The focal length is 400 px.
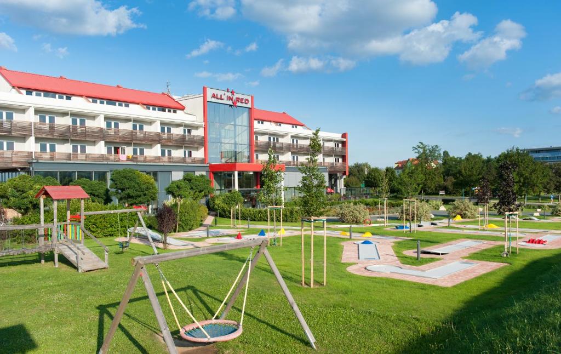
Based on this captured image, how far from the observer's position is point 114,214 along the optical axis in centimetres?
2614

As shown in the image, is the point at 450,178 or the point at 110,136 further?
the point at 450,178

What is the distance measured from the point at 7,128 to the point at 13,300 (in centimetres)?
2925

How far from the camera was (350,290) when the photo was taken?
12.1m

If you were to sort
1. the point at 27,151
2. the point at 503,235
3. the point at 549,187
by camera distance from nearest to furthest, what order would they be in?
the point at 503,235 → the point at 27,151 → the point at 549,187

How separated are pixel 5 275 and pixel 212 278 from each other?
7.34m

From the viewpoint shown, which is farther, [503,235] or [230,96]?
[230,96]

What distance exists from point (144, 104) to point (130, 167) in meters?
9.61

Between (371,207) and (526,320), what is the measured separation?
41957mm

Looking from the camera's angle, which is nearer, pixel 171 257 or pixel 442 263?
pixel 171 257

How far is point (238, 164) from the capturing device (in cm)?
4662

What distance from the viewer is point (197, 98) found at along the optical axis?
49438mm

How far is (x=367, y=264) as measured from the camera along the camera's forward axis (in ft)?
54.3

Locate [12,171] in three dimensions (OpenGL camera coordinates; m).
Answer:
(-23.96, 0.51, -35.94)

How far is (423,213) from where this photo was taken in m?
36.9

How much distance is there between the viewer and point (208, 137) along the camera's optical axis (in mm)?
49250

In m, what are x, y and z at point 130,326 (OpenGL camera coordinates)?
(-3.36, -3.36, -9.02)

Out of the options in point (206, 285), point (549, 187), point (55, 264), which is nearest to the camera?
point (206, 285)

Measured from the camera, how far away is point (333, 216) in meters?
42.4

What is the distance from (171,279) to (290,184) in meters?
44.1

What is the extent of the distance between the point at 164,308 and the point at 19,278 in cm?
672

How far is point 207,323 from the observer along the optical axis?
334 inches

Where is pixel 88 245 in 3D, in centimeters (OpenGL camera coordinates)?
(-1032, -367, -2162)
